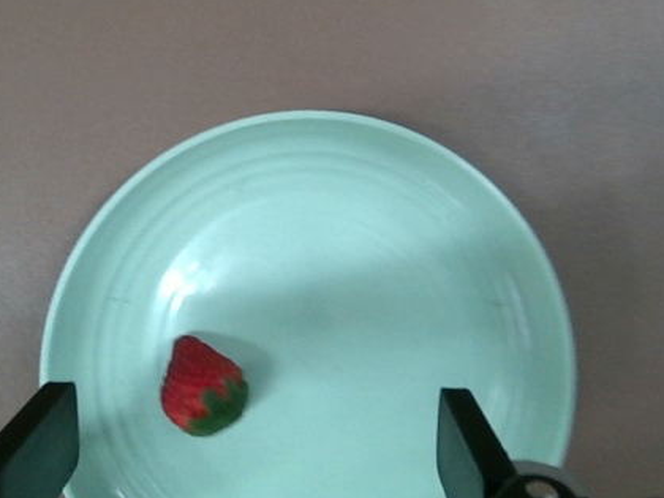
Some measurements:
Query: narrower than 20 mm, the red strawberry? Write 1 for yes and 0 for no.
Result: 0
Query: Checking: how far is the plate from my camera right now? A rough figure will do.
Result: Estimated at 249 mm.
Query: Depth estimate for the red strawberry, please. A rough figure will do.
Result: It's roughly 219 mm from the lens.
